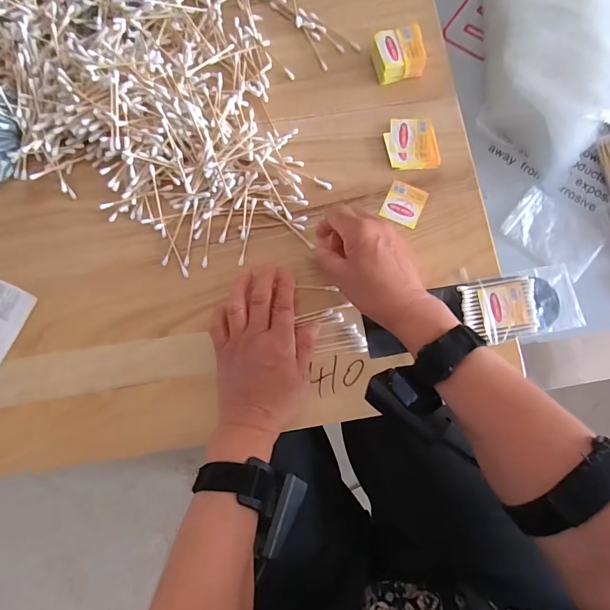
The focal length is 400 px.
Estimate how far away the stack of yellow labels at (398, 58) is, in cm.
42.5
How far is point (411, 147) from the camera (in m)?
0.421
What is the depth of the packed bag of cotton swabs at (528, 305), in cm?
39.7
